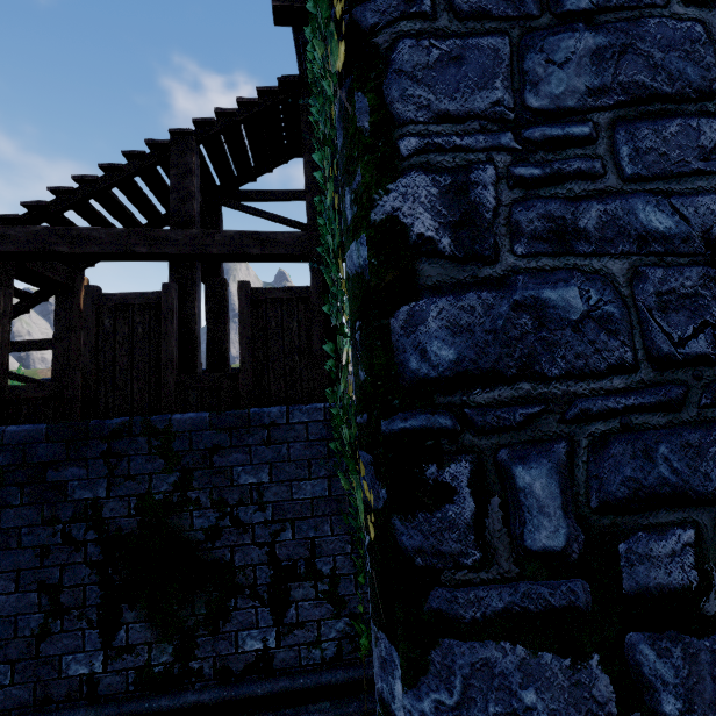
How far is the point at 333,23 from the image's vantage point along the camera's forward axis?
7.15ft

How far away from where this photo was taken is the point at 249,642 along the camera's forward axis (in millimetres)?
3479

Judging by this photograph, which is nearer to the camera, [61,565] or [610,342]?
[610,342]

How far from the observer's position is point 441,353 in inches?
72.1

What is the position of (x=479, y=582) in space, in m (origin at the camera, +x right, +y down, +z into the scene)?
(0.55, 1.02, 1.68)

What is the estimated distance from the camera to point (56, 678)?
3.30 metres

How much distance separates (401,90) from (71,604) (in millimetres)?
4861

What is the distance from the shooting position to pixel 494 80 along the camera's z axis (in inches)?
80.8

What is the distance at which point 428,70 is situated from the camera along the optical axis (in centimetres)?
206

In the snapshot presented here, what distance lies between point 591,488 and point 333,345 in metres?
1.87

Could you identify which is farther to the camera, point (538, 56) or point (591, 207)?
point (538, 56)

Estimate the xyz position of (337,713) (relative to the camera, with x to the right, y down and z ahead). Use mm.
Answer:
(-191, 3350, 3519)

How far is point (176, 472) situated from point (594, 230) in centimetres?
389

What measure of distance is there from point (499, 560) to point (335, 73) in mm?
2755

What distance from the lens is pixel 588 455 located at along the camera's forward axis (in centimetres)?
177

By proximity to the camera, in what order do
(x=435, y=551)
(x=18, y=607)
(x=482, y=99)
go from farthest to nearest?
(x=18, y=607) → (x=482, y=99) → (x=435, y=551)

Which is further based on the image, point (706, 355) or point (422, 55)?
point (422, 55)

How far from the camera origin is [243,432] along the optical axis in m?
3.75

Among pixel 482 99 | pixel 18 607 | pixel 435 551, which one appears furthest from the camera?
pixel 18 607

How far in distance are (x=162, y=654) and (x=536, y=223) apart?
459 cm

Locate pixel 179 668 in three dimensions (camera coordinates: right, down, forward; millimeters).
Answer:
(-1618, 2822, 3394)

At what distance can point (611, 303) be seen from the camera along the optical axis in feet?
6.15

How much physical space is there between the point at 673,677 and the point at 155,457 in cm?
394
